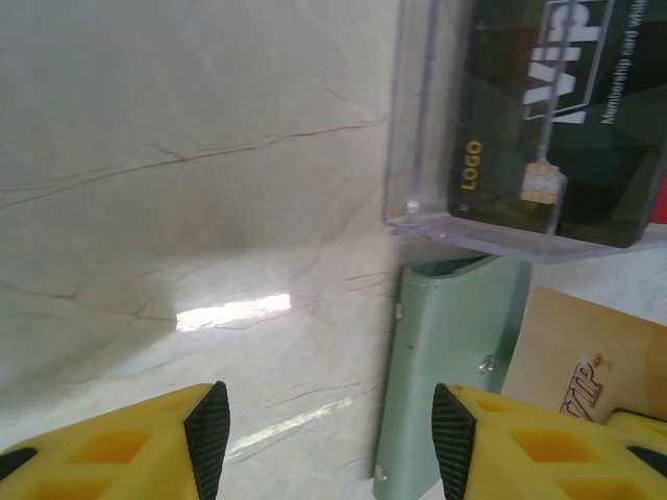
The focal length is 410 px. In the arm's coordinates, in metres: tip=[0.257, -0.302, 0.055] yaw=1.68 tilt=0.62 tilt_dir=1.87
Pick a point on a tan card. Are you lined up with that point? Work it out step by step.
Tan card: pixel (584, 359)
Spot straight below the gripper: (257, 334)
Gap right in the image: about 0.106 m
Gap up in the image: about -0.025 m
Image right, in the arm's axes = (cos(yaw), sin(yaw)) = (cos(1.68), sin(1.68)) = (-0.109, 0.994)
Image up, in the arm's axes = (-sin(yaw), cos(yaw)) = (-0.994, -0.109)
Move = gap right * image right + gap up * image up = 0.106 * (-0.109, 0.994) + (-0.025) * (-0.994, -0.109) = (0.013, 0.108) m
Target = tip + move = (0.257, -0.302) + (0.013, 0.108) = (0.270, -0.194) m
Length of the move = sqrt(0.013^2 + 0.108^2) = 0.109 m
Lined up (within 0.02 m)? 0.109 >= 0.02, so no
